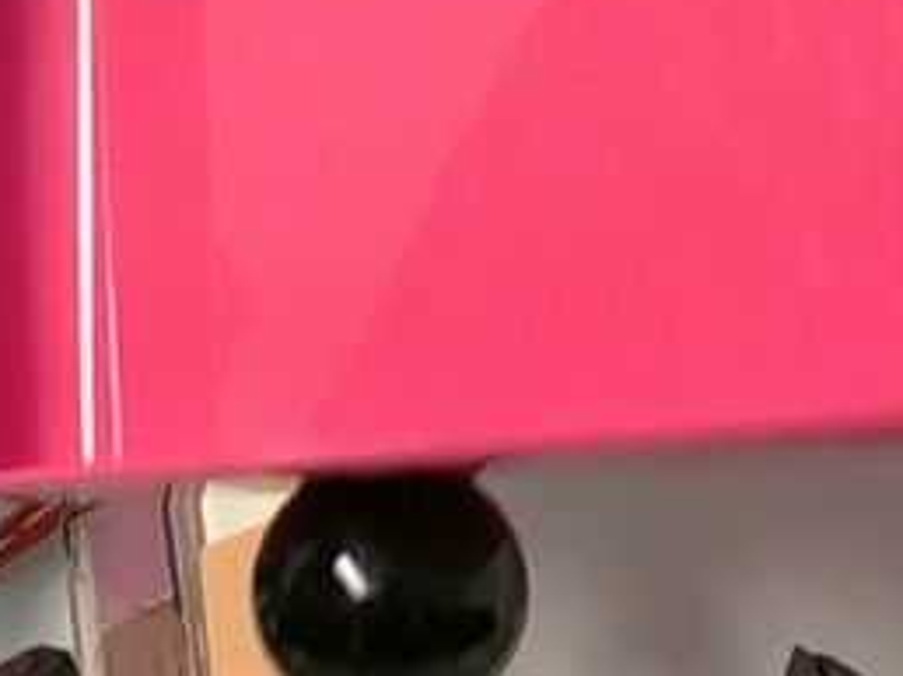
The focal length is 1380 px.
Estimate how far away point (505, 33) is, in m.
0.167
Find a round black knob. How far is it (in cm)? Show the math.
Position in the image: (390, 579)
Edge pixels: (253, 600), (526, 600)
Apparent size = 526 − 253 = 273 px
True size ≈ 3.1 cm
Distance from the camera = focal length × true size / apparent size = 1380 × 3.1 / 273 = 15.7 cm
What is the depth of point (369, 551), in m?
0.148
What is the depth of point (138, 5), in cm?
20.4
